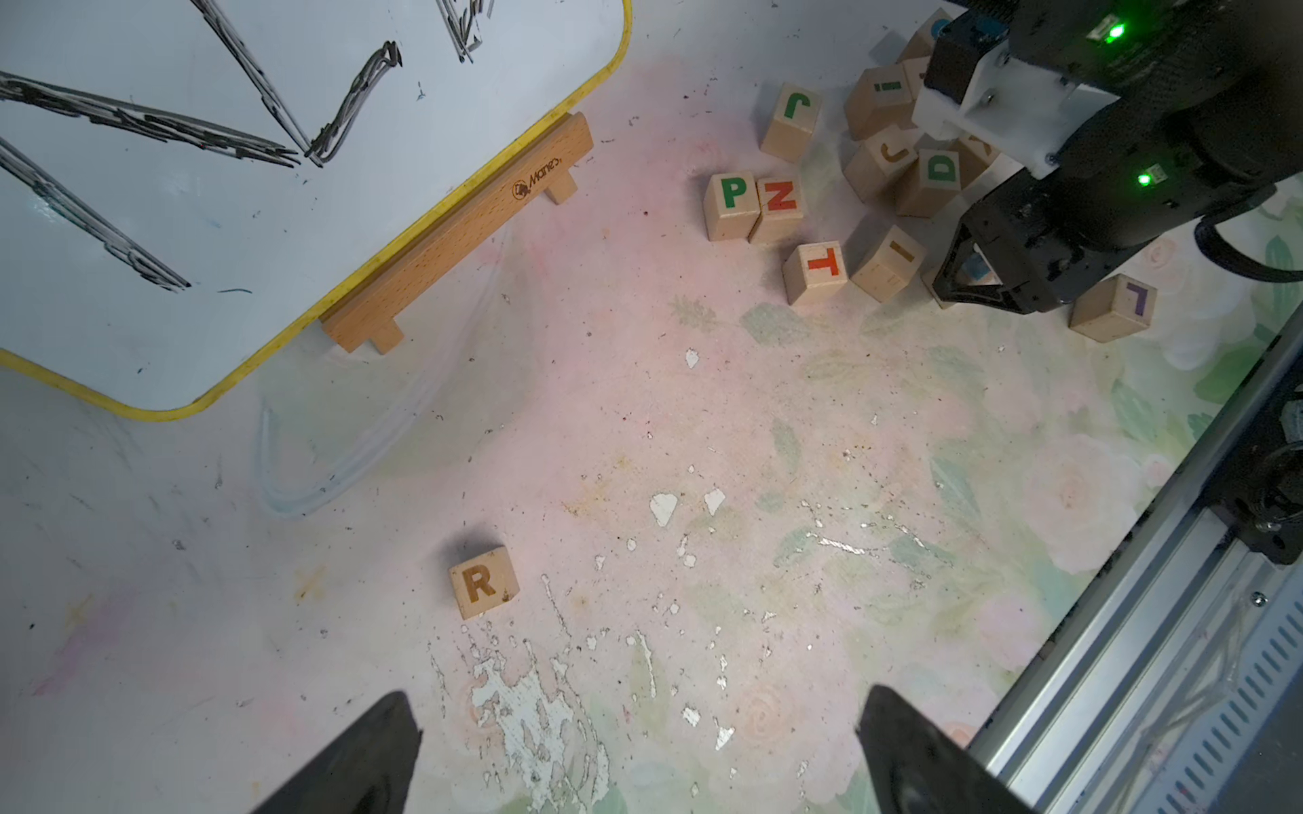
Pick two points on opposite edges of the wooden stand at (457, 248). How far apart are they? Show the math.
Physical size ≈ 18.6 cm
Opposite edges: (340, 345), (591, 138)
Apparent size = sqrt((591 - 340)^2 + (345 - 138)^2) = 325 px
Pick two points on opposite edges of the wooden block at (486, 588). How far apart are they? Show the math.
Physical size ≈ 2.9 cm
Opposite edges: (474, 558), (494, 606)
Apparent size = sqrt((494 - 474)^2 + (606 - 558)^2) = 52 px
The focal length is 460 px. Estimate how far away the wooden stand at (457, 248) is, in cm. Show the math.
Distance from the camera = focal length * physical size / apparent size = 460 * 18.6 / 325 = 26.3 cm
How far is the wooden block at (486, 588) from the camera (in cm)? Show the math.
Distance from the camera = focal length * physical size / apparent size = 460 * 2.9 / 52 = 25.7 cm
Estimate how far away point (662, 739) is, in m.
0.291
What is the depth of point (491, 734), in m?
0.285
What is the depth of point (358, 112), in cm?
21.9
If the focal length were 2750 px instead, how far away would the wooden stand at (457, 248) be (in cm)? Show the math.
Distance from the camera = focal length * physical size / apparent size = 2750 * 18.6 / 325 = 157.4 cm
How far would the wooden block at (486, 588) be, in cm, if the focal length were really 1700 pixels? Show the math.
Distance from the camera = focal length * physical size / apparent size = 1700 * 2.9 / 52 = 94.8 cm
